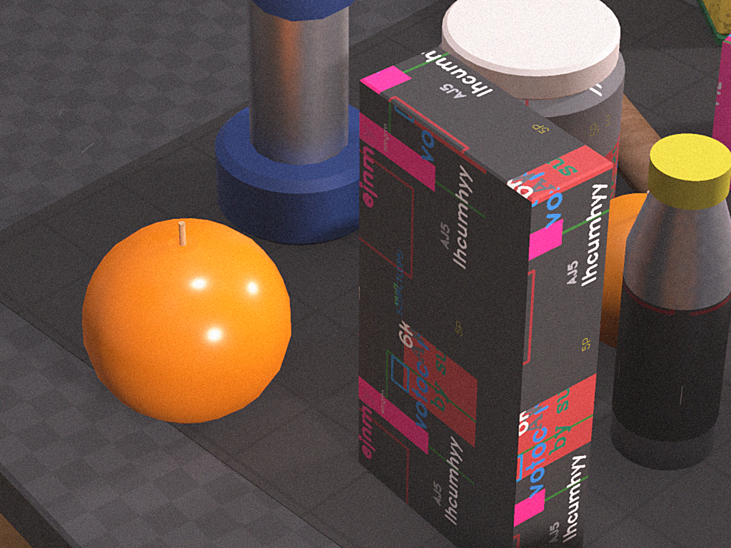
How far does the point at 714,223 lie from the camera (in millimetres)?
895

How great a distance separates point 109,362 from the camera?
94.4 cm

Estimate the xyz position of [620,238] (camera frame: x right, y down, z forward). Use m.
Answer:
(0.102, -0.014, 0.981)

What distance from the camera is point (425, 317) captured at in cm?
87.6

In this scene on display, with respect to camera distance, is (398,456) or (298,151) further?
(298,151)

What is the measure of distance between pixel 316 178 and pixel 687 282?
8.33 inches

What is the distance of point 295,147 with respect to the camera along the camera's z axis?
1.055 metres

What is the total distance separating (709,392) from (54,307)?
0.931ft

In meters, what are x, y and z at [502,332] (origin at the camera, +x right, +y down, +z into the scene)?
(0.047, 0.020, 0.838)

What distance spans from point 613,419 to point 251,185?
0.198m

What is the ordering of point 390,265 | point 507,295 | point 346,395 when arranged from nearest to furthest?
point 507,295, point 390,265, point 346,395

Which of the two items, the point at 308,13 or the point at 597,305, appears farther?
the point at 308,13

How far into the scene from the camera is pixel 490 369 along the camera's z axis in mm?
854

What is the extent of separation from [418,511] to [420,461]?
27 mm

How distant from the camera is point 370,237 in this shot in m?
0.886

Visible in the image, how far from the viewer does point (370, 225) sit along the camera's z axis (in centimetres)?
88.2

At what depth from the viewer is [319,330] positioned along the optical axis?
3.366 feet
